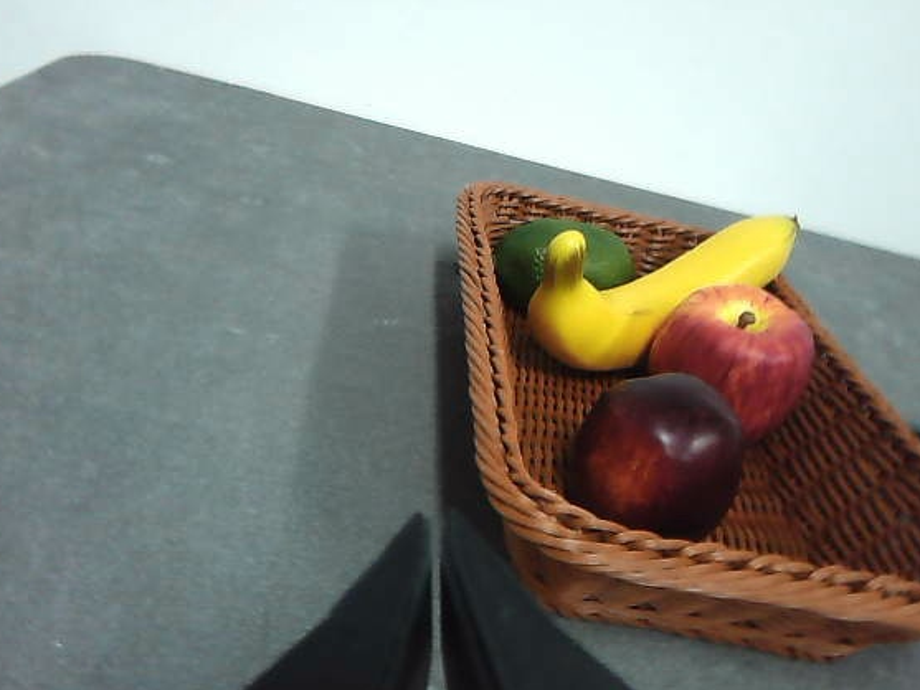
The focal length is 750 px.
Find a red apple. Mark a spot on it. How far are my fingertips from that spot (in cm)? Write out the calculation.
Where the fingertips would meet: pixel (443, 534), depth ≈ 12.3 cm
Red apple: pixel (735, 349), depth ≈ 32.7 cm
Ahead = object depth − fingertip depth = 32.7 − 12.3 = 20.4 cm
Right of the fingertips ≈ 12.9 cm
Down from the fingertips ≈ -3.2 cm
Distance = √(ahead² + right² + down²) = √(20.4² + 12.9² + (-3.2)²) = 24.3 cm
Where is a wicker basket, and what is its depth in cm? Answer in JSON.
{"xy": [557, 535], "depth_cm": 21.6}
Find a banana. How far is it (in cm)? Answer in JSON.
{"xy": [648, 296], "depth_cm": 38.6}
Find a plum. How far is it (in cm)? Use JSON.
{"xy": [658, 454], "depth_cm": 26.8}
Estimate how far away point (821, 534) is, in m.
0.320
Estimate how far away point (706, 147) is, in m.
0.724
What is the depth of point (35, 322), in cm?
32.7
